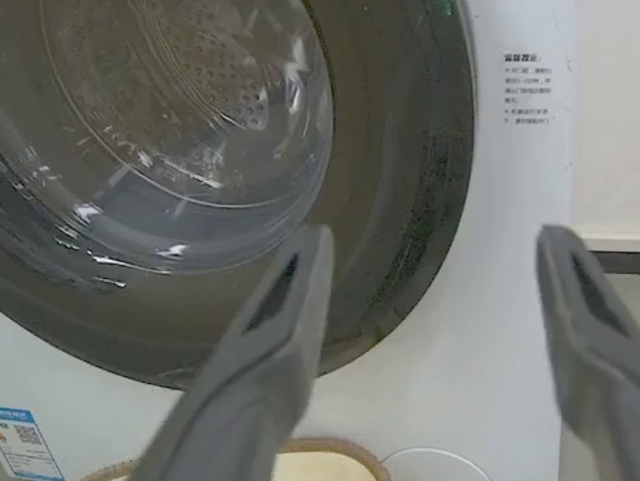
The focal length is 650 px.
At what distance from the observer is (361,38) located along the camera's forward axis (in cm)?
37.5

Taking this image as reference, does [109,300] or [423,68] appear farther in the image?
[109,300]

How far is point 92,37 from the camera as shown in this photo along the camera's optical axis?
528mm

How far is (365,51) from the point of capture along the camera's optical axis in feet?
1.238

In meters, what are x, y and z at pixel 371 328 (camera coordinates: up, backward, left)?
(-0.062, -0.457, -0.036)

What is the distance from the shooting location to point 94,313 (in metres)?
0.565

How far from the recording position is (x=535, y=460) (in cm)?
54.1

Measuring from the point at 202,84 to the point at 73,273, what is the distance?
7.50 inches

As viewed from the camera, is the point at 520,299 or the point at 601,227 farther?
the point at 601,227

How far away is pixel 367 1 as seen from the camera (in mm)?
362

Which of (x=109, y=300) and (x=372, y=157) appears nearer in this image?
(x=372, y=157)

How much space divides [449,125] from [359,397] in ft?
0.939

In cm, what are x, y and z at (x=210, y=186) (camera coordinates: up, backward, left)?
(4.6, -56.4, 9.2)

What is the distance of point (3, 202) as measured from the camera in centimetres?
56.3

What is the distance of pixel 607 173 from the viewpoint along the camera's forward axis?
91.0cm

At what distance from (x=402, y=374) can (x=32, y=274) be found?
31.7 centimetres

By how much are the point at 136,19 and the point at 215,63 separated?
6.8 cm
